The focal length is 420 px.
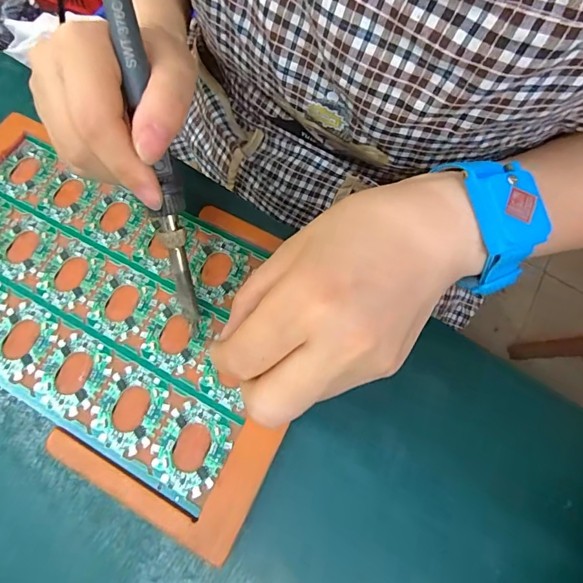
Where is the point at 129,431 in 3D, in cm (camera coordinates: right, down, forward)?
(-7.6, 6.2, 20.8)

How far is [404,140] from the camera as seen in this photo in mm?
212

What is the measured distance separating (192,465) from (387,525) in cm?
9.3

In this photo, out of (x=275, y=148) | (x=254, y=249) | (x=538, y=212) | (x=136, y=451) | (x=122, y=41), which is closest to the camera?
(x=122, y=41)

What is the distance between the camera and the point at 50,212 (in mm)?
235

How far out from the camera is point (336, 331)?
15.2 cm

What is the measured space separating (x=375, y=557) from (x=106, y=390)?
144 mm

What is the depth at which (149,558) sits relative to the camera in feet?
0.675

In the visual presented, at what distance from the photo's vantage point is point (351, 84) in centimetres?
18.7

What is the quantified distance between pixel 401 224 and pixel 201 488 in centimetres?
14.4

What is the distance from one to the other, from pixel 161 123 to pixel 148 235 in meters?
0.085

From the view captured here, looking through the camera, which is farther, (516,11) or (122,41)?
(122,41)

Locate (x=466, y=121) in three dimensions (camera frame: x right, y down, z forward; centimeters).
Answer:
(8.0, -7.9, 18.7)

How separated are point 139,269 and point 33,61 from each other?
11.3 cm

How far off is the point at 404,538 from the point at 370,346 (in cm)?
11.0

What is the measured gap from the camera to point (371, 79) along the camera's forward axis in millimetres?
179

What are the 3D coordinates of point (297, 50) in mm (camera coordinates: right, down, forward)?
(3, -121, 194)

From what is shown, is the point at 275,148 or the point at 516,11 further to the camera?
the point at 275,148

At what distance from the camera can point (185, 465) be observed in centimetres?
20.6

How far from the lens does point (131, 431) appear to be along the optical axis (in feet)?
0.681

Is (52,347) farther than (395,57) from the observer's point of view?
Yes

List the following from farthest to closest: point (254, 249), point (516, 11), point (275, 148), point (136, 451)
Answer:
point (275, 148), point (254, 249), point (136, 451), point (516, 11)

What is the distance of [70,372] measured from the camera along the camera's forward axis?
0.213 meters
